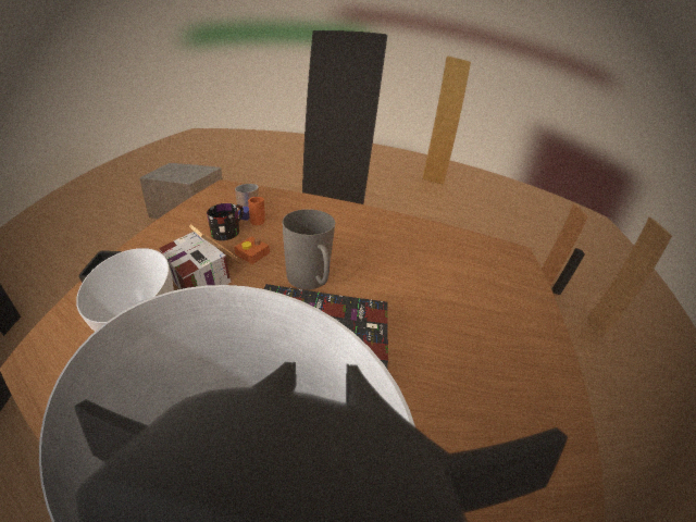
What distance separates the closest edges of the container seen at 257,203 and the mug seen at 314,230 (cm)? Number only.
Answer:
20.1
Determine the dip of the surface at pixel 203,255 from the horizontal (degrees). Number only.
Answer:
0
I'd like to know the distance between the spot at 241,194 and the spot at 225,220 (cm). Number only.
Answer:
16.5
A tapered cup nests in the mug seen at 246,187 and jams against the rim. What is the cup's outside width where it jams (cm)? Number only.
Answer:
6.9
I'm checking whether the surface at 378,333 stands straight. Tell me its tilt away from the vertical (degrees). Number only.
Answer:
90
